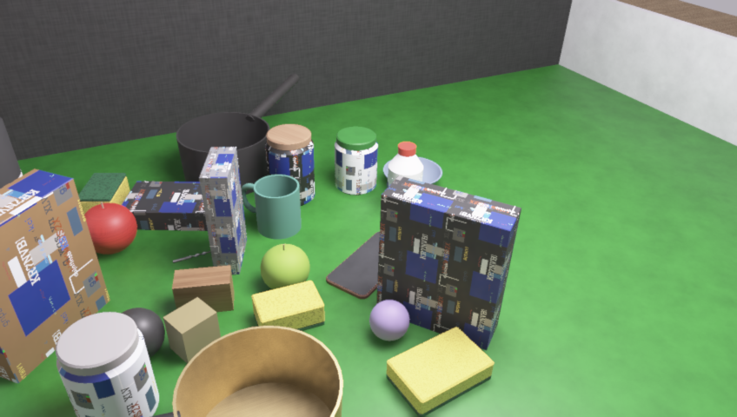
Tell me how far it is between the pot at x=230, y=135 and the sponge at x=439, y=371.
68.7 cm
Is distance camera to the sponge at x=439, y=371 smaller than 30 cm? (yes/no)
no
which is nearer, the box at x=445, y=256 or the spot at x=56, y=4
the box at x=445, y=256
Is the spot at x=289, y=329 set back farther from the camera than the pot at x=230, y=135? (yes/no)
no
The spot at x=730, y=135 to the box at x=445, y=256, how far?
94.4 cm
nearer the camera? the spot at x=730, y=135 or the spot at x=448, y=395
the spot at x=448, y=395
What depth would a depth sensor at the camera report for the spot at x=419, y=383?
67.4 cm
